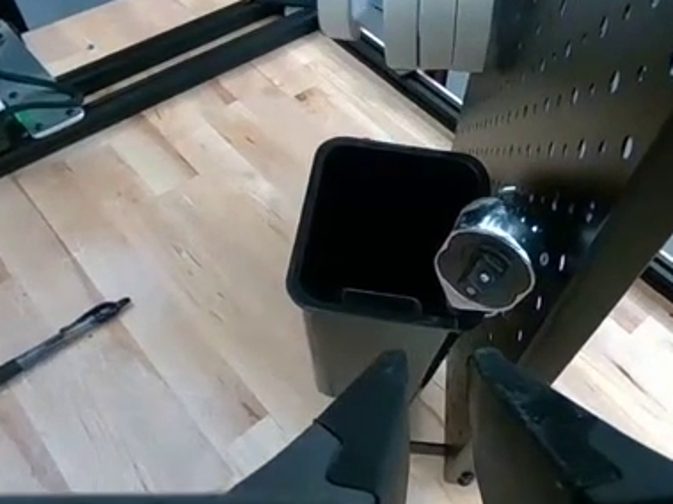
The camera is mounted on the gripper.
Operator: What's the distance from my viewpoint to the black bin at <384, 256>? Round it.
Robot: ~36 centimetres
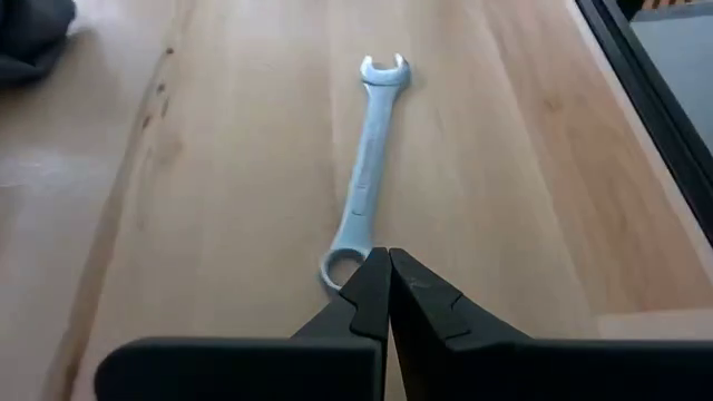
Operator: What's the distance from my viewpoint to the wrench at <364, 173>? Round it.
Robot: ~15 centimetres
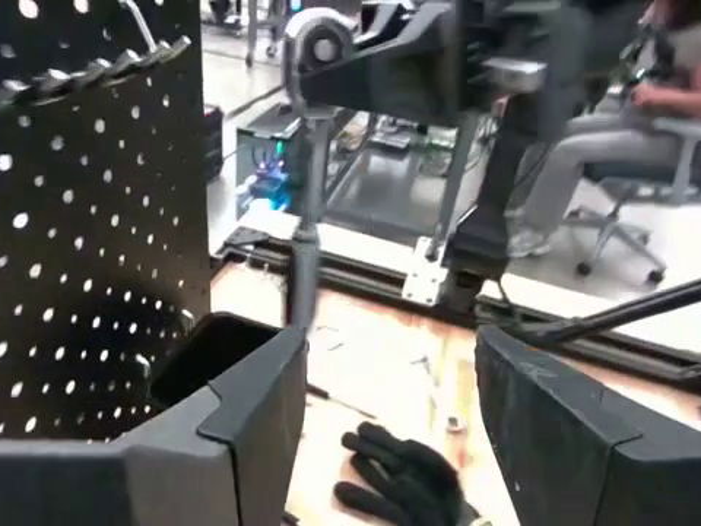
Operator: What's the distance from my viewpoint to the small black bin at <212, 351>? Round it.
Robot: ~35 centimetres
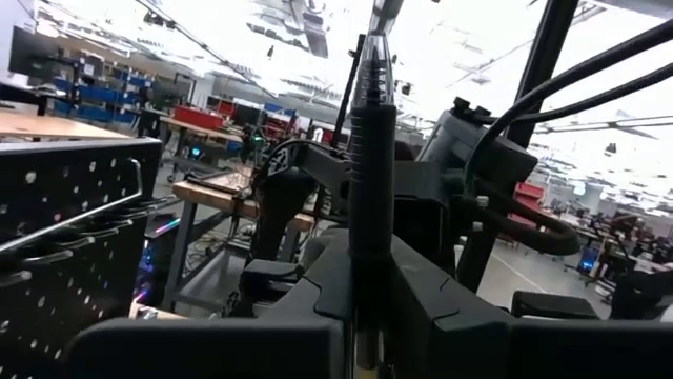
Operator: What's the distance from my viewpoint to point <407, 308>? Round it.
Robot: ~7 centimetres
